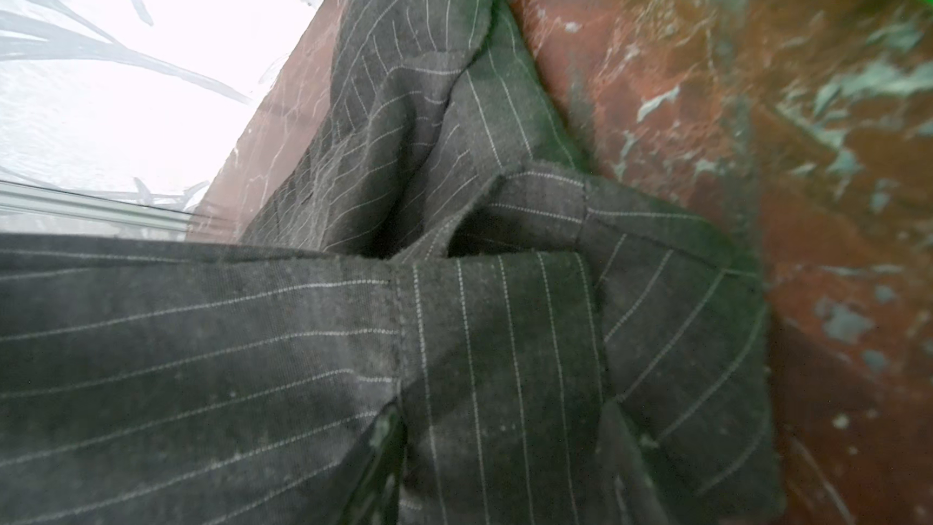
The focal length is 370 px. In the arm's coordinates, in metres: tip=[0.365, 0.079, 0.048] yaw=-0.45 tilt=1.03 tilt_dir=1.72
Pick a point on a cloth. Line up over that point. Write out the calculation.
Cloth: at (448, 276)
Going straight down, the gripper lands at: (493, 418)
Gap right in the image ≈ 0.004 m
Gap up in the image ≈ 0.032 m
Image right, in the arm's axes = (cos(yaw), sin(yaw)) = (cos(-0.45), sin(-0.45)) = (0.900, -0.435)
Image up, in the arm's axes = (-sin(yaw), cos(yaw)) = (0.435, 0.900)
Move = gap right × image right + gap up × image up = 0.004 × (0.900, -0.435) + 0.032 × (0.435, 0.900) = (0.018, 0.027) m
Target = tip + move = (0.365, 0.079) + (0.018, 0.027) = (0.383, 0.106) m
Length of the move = √(0.018² + 0.027²) = 0.032 m
Lined up before the move (within 0.02 m)? 0.032 ≥ 0.02, so no
